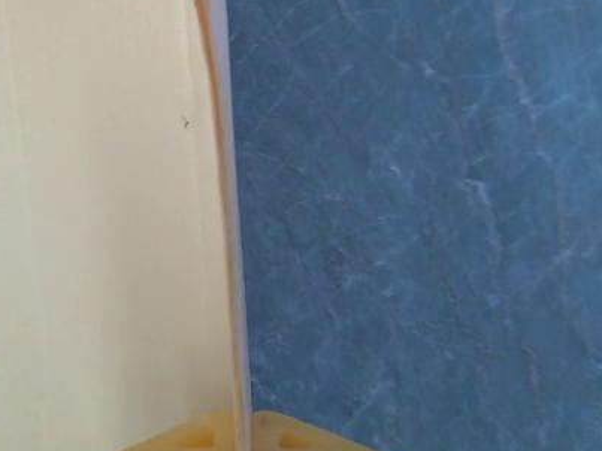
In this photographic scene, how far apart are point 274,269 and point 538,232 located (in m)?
0.13

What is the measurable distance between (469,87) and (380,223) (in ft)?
0.21

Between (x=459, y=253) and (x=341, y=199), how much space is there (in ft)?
0.20

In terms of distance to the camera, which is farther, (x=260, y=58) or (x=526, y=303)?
(x=526, y=303)

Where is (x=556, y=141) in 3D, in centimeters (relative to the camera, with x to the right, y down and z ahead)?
(10.8, -3.6, 25.7)

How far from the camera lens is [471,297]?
24.4 centimetres

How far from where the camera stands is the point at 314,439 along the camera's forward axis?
0.08m

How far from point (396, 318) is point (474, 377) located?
53mm

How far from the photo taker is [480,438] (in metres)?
0.26

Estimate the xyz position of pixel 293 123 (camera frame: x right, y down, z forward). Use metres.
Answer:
(-0.003, -0.034, 0.192)

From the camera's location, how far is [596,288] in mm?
285

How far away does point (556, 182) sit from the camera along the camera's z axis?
26.1cm

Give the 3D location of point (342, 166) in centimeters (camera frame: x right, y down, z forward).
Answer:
(1.4, -2.0, 20.4)

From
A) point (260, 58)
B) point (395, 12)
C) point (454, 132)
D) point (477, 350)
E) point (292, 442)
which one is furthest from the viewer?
point (477, 350)

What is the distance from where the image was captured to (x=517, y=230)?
0.828ft

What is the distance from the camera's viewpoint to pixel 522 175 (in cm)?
24.9

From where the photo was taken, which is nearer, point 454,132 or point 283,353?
point 283,353

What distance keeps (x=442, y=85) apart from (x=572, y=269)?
4.45 inches

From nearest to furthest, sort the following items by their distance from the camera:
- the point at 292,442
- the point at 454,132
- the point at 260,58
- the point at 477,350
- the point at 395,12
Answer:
the point at 292,442, the point at 260,58, the point at 395,12, the point at 454,132, the point at 477,350

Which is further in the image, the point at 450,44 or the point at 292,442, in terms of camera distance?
the point at 450,44

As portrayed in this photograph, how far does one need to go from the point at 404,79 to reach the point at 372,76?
0.55 inches

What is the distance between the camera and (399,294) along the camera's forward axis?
22.5 cm

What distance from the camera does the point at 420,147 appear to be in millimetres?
220
